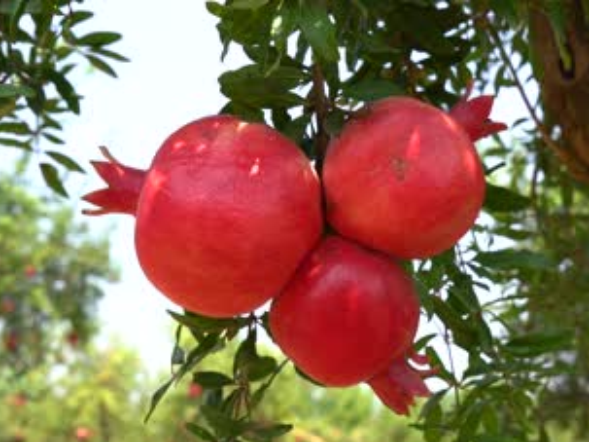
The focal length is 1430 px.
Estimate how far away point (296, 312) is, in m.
0.672
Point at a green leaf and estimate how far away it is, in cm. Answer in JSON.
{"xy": [263, 86], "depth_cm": 70.3}
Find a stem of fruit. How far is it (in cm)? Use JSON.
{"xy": [319, 113], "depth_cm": 71.6}
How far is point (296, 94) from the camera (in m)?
0.716
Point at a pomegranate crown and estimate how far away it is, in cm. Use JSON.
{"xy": [115, 187], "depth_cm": 70.6}
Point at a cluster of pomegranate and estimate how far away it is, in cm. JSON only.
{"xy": [282, 244], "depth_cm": 64.5}
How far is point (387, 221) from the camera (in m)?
0.656
